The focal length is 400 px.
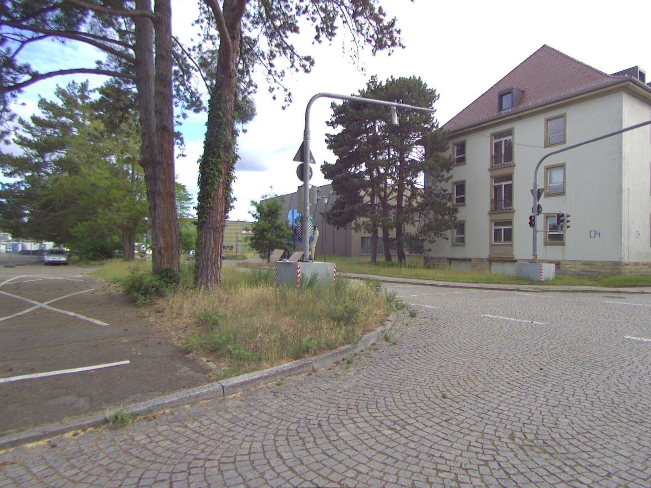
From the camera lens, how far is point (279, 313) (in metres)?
8.08

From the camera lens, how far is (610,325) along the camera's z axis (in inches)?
323

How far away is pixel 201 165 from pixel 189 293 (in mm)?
3176

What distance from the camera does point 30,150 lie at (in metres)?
40.1

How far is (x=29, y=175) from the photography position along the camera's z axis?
36257 millimetres

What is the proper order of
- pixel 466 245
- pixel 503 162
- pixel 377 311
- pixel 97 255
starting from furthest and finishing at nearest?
pixel 97 255 > pixel 466 245 > pixel 503 162 > pixel 377 311

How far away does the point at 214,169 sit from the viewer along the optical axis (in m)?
10.3

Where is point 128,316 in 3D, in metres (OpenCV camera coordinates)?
(-3.81, 1.36, 7.74)

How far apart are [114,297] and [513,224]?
2969cm

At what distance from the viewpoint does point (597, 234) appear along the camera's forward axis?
87.6 ft

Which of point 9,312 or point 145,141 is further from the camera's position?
point 145,141

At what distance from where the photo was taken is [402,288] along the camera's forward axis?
15.4 metres

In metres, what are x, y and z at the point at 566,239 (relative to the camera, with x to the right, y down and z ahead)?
(17.06, -0.33, 28.30)

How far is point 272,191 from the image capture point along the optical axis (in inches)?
1653

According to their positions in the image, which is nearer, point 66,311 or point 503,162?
point 66,311

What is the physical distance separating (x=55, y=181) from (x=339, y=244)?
30643mm

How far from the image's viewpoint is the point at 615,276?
23.4 meters

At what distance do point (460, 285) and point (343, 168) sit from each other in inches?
711

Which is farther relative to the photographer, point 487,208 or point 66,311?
point 487,208

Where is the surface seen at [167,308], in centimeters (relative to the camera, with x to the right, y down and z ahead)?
(-323, 127, 815)

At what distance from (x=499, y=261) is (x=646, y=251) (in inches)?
376

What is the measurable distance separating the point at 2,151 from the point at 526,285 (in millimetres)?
46091

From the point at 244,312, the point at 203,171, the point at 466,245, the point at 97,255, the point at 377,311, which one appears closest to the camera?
the point at 244,312
